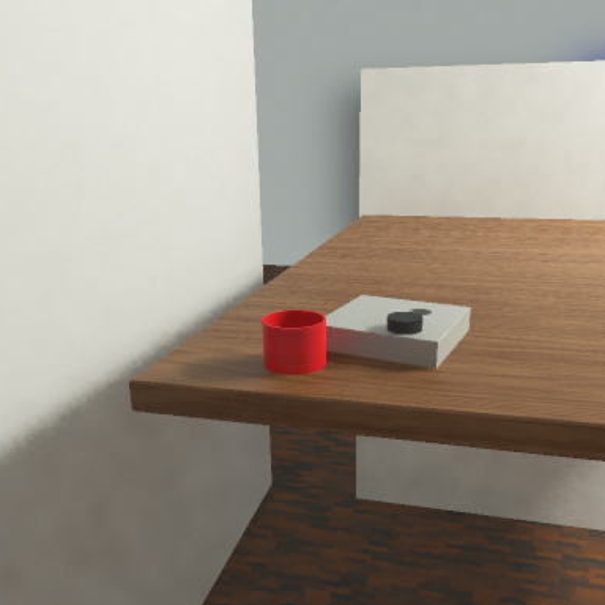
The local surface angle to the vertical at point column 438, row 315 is 89 degrees.
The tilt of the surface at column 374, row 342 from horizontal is 89 degrees.
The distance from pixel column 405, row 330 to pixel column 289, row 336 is 11 cm.
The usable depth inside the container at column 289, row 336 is 4 cm.
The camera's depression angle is 15 degrees.
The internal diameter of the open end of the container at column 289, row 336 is 5 cm.
